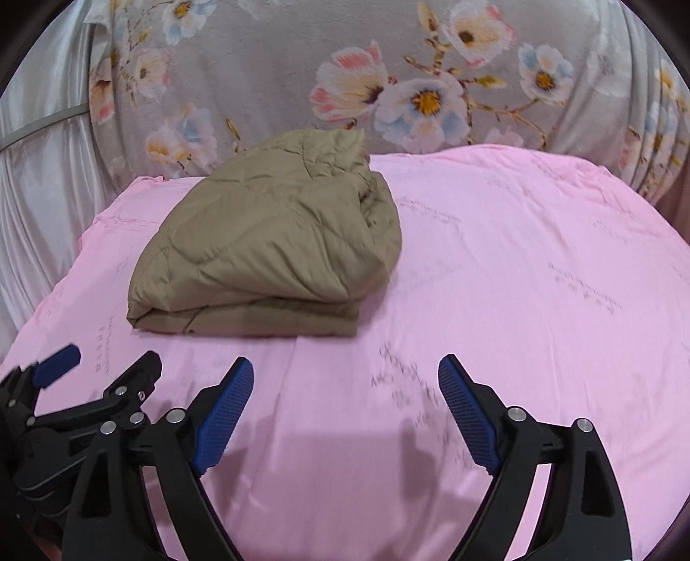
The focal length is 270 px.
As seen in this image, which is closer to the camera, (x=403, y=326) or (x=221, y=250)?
(x=221, y=250)

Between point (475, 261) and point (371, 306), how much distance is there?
12.6 cm

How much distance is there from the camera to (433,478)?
111 mm

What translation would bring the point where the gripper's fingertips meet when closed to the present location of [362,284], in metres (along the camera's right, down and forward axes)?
(0.009, -0.040, 0.039)

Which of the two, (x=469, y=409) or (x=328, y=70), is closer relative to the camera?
(x=469, y=409)

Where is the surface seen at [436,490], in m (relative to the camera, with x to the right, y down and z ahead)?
(0.047, 0.105, 0.105)

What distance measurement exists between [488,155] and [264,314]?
0.592 metres

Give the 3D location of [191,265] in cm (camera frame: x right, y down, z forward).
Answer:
(-11.7, -1.8, 17.7)

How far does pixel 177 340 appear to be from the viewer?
212 millimetres

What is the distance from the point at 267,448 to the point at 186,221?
198mm

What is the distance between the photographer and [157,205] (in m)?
0.486

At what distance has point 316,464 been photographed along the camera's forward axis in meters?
0.126

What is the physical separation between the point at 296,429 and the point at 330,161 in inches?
9.85

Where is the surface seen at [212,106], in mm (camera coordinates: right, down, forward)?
(-329, -451, 479)

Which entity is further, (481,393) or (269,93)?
(269,93)

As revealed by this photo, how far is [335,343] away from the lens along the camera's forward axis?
195mm

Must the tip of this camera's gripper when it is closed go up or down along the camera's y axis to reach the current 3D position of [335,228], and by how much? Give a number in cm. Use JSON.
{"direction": "up", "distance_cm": 7.6}

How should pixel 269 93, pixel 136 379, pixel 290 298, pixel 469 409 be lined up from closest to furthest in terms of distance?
pixel 469 409, pixel 136 379, pixel 290 298, pixel 269 93

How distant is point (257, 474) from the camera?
121 mm

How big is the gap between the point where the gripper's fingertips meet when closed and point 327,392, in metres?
0.047

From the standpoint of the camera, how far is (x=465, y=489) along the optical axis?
0.335 ft

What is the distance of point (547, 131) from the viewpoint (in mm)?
426

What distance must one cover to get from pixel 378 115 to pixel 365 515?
0.654 metres

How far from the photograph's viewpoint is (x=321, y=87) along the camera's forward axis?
45.7 centimetres

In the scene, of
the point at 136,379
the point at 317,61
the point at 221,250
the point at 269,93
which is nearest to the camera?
the point at 136,379

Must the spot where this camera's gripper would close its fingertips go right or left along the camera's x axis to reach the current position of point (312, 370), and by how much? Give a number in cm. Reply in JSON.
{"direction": "left", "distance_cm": 2.4}

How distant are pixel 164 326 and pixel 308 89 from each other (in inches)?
21.41
